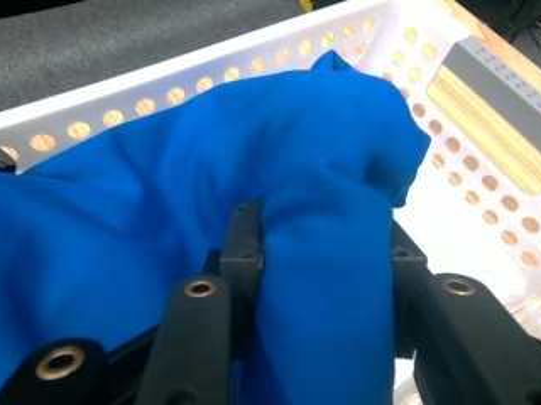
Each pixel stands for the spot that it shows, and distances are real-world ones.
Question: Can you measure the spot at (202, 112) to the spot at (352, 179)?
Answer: 66 millimetres

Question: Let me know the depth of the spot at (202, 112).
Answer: 127 millimetres

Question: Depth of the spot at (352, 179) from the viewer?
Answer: 83 millimetres

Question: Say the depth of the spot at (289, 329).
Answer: 66 millimetres

